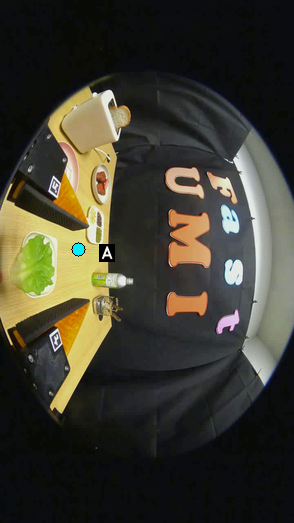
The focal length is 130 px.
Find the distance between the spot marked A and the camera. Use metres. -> Measured from the camera, the spot marked A is 0.442 meters away.
